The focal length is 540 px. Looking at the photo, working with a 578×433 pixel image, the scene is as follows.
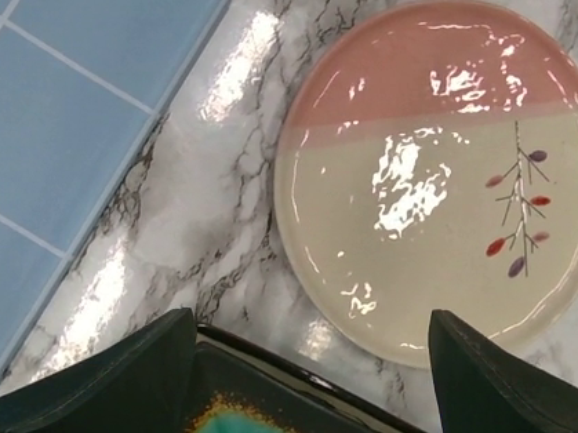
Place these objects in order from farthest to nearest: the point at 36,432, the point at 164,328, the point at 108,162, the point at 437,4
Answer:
the point at 437,4 → the point at 108,162 → the point at 164,328 → the point at 36,432

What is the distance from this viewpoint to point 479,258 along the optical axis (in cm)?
31.2

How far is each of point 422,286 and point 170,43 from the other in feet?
0.619

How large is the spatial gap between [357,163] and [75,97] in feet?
0.480

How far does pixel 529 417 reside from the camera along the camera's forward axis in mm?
73

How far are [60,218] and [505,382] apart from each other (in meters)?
0.240

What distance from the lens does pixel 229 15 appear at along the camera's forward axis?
29.2 cm

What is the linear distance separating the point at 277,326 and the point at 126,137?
0.126 metres

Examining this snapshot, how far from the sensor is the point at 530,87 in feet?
1.032

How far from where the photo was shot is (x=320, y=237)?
0.979 feet

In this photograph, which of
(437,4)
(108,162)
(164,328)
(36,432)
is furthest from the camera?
(437,4)

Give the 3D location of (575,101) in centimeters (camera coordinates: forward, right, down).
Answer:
(31.8, 17.4, -7.0)

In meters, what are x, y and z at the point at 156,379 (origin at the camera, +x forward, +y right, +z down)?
(0.121, -0.029, 0.037)

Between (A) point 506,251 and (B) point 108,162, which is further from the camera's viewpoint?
(A) point 506,251

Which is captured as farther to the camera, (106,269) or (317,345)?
(317,345)

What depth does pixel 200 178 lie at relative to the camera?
0.956 ft

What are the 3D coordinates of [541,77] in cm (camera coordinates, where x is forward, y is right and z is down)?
(31.5, 15.0, -8.3)

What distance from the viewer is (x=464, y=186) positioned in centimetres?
30.9

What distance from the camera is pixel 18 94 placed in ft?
0.897

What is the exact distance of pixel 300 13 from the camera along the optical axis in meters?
0.298

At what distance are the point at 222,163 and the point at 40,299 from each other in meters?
0.113

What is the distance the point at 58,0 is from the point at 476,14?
0.218m
